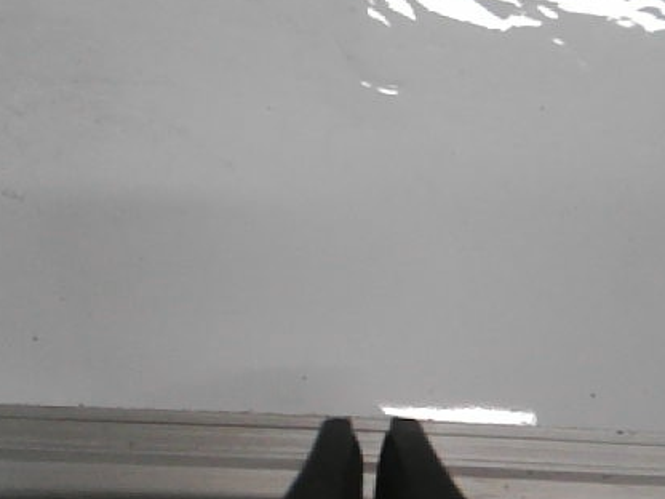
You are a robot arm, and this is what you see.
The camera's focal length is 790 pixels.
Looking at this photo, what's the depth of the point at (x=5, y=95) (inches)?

The depth is 7.5 inches.

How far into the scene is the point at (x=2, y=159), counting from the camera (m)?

Approximately 0.188 metres.

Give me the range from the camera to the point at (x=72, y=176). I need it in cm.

It's 18.8 centimetres away.

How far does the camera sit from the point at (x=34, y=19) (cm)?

I'd estimate 19.3 centimetres.

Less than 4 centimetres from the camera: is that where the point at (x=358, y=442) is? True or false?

false

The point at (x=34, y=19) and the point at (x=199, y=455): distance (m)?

That's roughly 0.113 metres.

